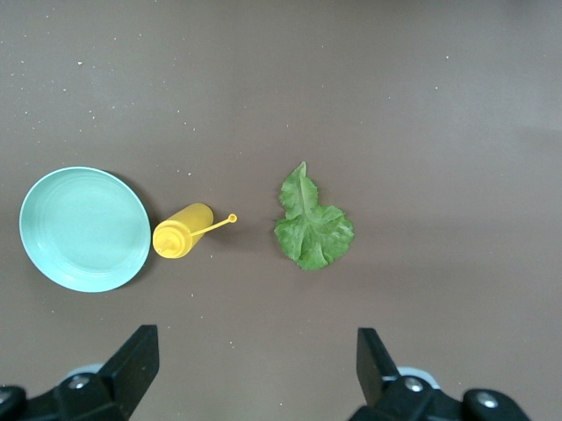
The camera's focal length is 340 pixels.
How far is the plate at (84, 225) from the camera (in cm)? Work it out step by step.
True size ≈ 19.7 cm
Edge pixels: (85, 167), (85, 291)
Size in the image = 291 - 167 = 124 px
Distance = focal length · true size / size in the image = 340 · 19.7 / 124 = 54.0 cm
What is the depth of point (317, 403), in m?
0.605
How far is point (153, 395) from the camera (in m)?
0.599
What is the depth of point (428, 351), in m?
0.589
